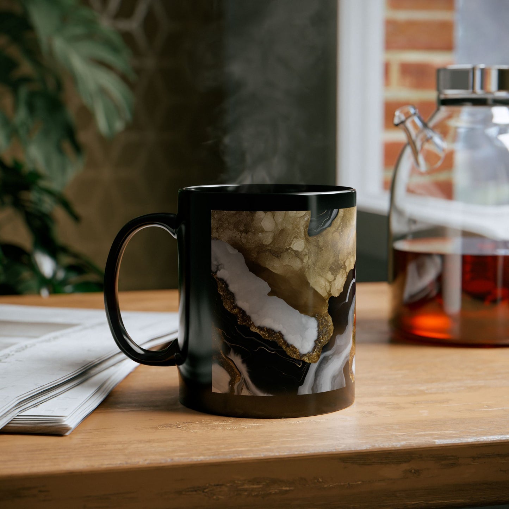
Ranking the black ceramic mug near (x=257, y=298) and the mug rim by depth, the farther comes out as the mug rim.
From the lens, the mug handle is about 438 mm away.
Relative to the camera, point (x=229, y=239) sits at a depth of 415 mm.
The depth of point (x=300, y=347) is 414 mm.
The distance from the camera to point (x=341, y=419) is 421 mm.
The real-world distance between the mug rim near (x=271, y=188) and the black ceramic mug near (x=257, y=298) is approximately 83 mm.
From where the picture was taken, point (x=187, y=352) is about 430 mm away.
